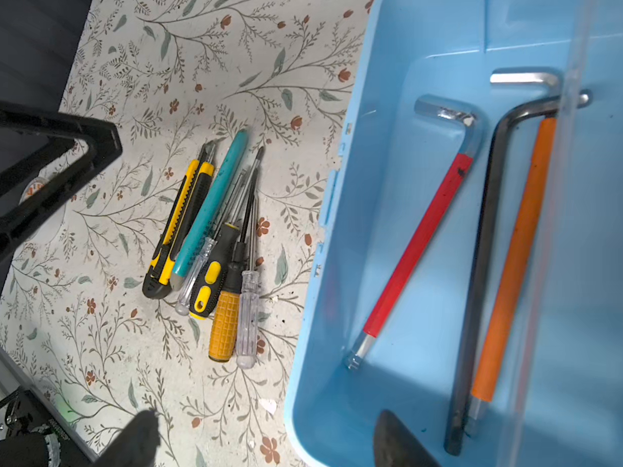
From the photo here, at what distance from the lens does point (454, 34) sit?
24.2 centimetres

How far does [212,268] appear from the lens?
0.956ft

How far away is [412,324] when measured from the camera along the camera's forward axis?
23.6 cm

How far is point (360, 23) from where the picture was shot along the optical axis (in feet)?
0.986

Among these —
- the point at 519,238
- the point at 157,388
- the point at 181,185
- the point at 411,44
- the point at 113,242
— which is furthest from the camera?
the point at 113,242

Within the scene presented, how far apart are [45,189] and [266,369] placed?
203 mm

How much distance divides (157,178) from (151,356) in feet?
0.607

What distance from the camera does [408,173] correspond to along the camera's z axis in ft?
0.842

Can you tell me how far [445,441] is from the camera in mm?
214

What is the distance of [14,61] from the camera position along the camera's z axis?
0.487 meters

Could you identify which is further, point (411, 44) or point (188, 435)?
point (188, 435)

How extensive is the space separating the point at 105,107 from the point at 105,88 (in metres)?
0.031

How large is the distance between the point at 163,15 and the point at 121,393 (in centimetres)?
43.9

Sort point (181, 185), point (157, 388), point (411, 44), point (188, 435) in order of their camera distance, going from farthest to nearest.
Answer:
1. point (181, 185)
2. point (157, 388)
3. point (188, 435)
4. point (411, 44)

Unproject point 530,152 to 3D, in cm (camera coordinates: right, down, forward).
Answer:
(13.1, -4.6, 22.9)

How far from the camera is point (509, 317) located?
0.211 meters

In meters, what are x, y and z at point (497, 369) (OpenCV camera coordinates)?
(0.103, 0.072, 0.208)

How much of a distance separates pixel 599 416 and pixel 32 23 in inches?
30.95

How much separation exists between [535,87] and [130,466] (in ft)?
0.907

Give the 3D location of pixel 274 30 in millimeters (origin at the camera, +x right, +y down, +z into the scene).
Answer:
(-39, -190, 340)

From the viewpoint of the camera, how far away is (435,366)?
227 millimetres

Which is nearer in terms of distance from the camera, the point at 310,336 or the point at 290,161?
the point at 310,336

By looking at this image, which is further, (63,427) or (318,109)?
(63,427)
